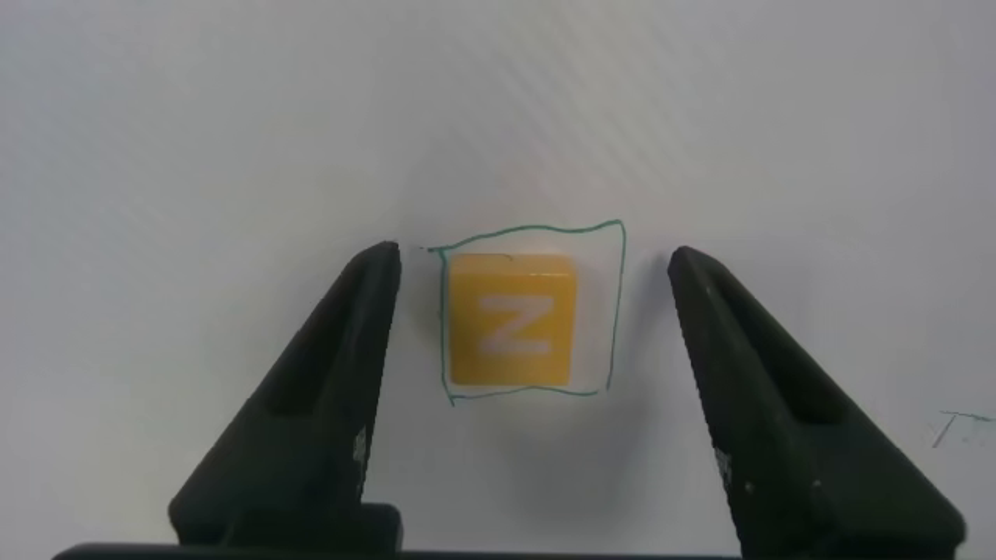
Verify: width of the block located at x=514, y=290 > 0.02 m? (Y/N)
Y.
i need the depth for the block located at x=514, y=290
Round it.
Looks like 0.13 m.
